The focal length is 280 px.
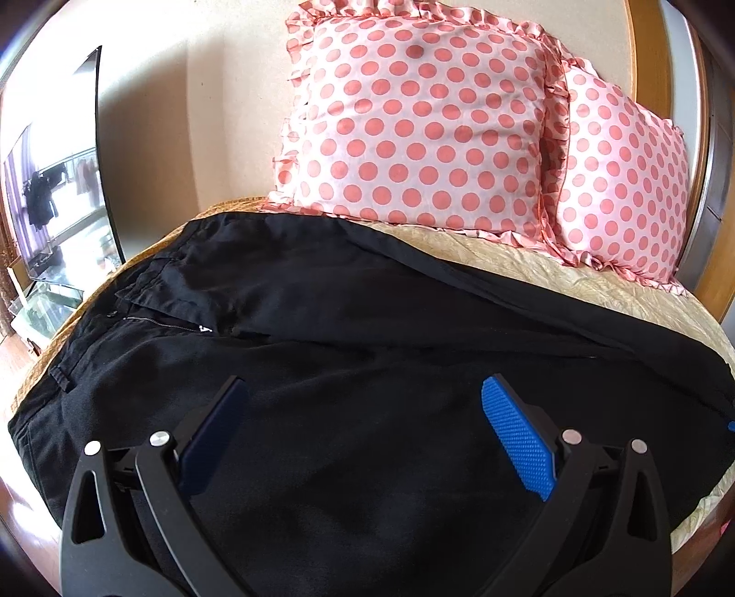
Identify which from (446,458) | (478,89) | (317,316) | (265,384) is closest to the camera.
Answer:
(446,458)

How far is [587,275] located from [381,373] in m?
0.384

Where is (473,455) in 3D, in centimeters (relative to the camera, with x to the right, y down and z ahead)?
(6.3, 9.2, 14.1)

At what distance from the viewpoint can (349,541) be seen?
0.100 meters

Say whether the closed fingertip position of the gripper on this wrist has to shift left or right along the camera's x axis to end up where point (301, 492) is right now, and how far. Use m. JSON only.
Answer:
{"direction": "left", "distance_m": 0.034}

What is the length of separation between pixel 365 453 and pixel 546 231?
0.429 meters

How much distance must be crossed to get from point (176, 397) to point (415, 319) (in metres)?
0.190

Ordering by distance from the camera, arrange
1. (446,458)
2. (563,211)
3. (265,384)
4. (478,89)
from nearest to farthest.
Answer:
(446,458) → (265,384) → (478,89) → (563,211)

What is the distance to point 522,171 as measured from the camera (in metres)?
0.368

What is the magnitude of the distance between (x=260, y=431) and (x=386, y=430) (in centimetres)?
7.5

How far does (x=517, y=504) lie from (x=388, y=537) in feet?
0.247

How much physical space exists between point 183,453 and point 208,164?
68.2cm

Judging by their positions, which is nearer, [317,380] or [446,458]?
[446,458]

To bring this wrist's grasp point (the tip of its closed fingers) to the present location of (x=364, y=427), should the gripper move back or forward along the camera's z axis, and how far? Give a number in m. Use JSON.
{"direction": "forward", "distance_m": 0.025}

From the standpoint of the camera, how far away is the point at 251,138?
0.496 metres

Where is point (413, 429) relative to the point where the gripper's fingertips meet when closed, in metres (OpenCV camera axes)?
(0.028, 0.043, 0.026)

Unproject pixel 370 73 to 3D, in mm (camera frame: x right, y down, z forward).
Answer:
(5, -349, 333)

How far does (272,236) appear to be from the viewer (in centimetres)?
34.8

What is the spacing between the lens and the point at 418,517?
11.0cm

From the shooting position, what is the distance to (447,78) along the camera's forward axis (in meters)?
0.321

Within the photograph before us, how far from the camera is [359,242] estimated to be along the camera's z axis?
0.340 meters

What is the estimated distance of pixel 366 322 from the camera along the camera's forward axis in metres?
0.214

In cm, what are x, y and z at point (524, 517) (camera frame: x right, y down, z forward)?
(8.9, 12.2, 10.4)

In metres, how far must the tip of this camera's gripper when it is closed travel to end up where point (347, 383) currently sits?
0.055

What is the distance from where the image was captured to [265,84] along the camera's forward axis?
42.2 cm

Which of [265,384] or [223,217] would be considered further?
[223,217]

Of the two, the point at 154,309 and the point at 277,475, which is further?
the point at 154,309
